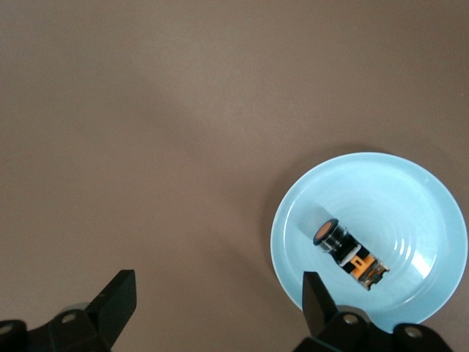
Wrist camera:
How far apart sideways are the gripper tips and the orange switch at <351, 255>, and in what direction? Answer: 117 mm right.
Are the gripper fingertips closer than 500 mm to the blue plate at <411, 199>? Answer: Yes.
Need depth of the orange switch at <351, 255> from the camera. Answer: 264 mm.
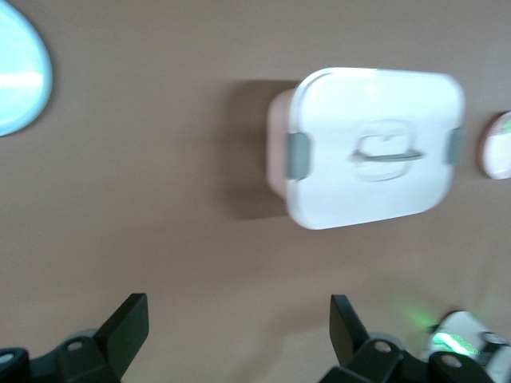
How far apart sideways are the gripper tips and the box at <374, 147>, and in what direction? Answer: 191 mm right.
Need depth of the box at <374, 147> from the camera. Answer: 480 mm.
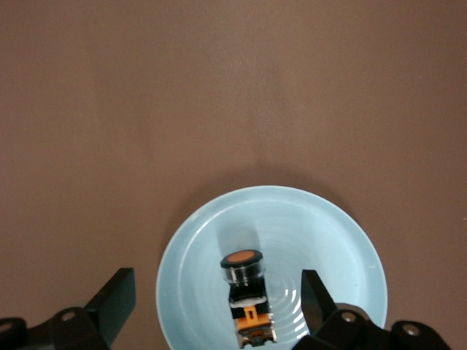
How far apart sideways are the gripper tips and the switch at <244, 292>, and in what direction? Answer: 16 mm right.
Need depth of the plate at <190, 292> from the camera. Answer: 247 mm.
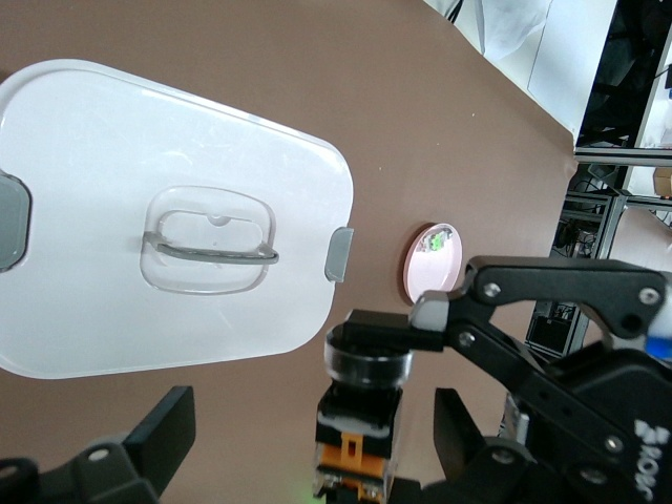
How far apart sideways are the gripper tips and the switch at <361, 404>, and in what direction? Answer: 21 mm right.
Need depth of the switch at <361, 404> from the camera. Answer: 189 mm.
